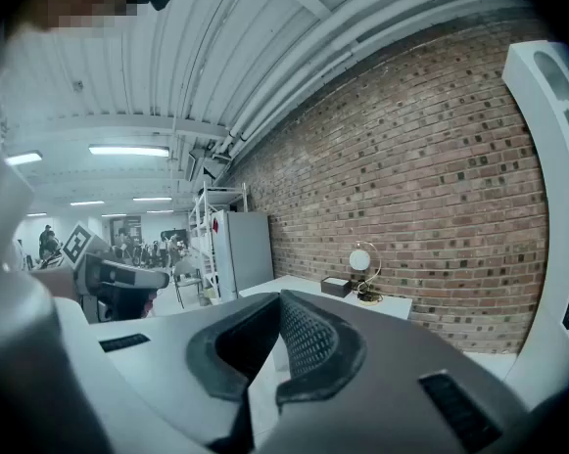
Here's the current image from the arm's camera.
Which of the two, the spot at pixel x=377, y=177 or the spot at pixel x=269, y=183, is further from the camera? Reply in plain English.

Given the spot at pixel x=377, y=177 and the spot at pixel x=269, y=183, the farther one from the lens is the spot at pixel x=269, y=183.

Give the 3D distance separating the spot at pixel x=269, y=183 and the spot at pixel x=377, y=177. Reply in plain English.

The spot at pixel x=269, y=183 and the spot at pixel x=377, y=177 are 4.0 feet apart.

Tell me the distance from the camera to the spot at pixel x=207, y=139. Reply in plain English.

The estimated depth of the spot at pixel x=207, y=139 from the camera is 6.9 feet.

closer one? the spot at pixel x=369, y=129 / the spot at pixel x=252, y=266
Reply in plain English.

Between the spot at pixel x=369, y=129 and the spot at pixel x=252, y=266, the one that comes first in depth is the spot at pixel x=369, y=129.

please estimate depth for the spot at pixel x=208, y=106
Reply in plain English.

The spot at pixel x=208, y=106 has a depth from the camera of 4.6 feet.

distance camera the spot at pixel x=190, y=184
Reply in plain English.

The camera sees the spot at pixel x=190, y=184 at a depth of 13.0 feet.

